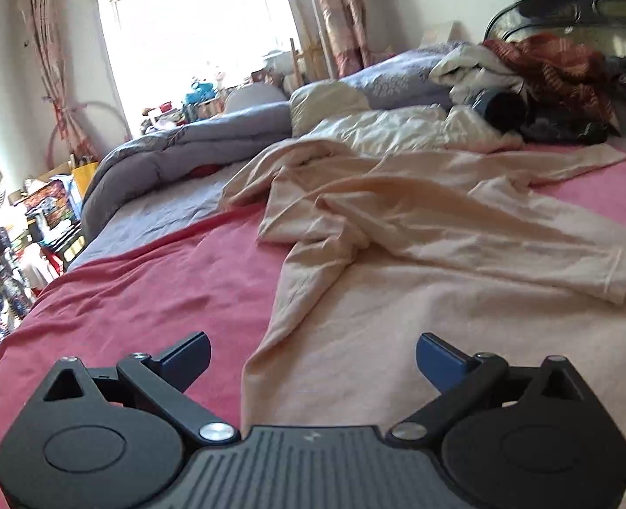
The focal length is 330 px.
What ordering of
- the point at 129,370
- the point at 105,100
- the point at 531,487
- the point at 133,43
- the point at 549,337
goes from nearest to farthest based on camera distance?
the point at 531,487, the point at 129,370, the point at 549,337, the point at 105,100, the point at 133,43

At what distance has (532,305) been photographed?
0.585 ft

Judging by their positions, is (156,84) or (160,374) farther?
(156,84)

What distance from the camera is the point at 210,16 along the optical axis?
2.346 m

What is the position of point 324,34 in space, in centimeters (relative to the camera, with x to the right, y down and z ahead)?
(8.3, -161.2, 200.8)

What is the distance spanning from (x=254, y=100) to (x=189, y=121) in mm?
1274

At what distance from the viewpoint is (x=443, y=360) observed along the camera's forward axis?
0.109 meters

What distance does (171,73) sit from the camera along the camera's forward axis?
2.504 meters

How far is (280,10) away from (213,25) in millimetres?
713

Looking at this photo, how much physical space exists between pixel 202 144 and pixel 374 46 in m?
1.899

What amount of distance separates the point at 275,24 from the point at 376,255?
314.1 cm

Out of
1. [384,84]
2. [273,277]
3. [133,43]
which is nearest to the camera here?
[273,277]

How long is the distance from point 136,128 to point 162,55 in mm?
853

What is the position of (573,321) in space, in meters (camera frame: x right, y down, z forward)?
(0.163, 0.041, 0.154)

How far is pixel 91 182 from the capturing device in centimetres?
89.0

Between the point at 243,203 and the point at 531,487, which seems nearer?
the point at 531,487

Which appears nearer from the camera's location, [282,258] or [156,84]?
[282,258]

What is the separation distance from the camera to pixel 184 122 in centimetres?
256.5

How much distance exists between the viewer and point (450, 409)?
0.067 meters

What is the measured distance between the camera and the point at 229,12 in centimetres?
238.0

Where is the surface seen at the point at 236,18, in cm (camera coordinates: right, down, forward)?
(-72.3, -221.9, 242.8)

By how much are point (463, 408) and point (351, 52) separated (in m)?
2.455

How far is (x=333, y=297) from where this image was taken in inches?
9.50
